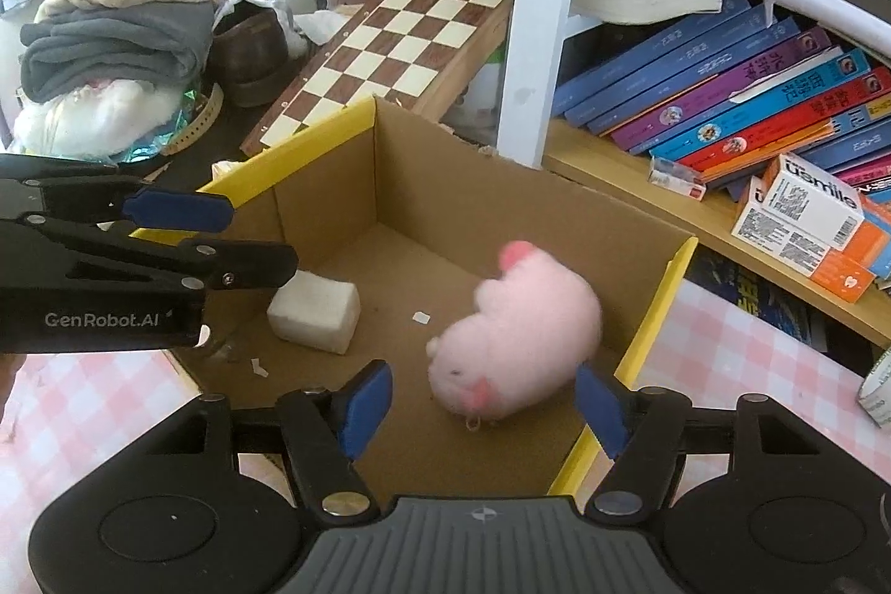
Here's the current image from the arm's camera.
Sweeping your gaze from the left side of the picture, which of the pink plush pig at (x=497, y=362) or the white block at (x=315, y=311) would you notice earlier?

The white block.

To stop the white block at (x=315, y=311) from being pushed sideways into the pink plush pig at (x=497, y=362), which side of the white block at (x=315, y=311) should a stopper go on, right or left, as the camera sees it?

Right.

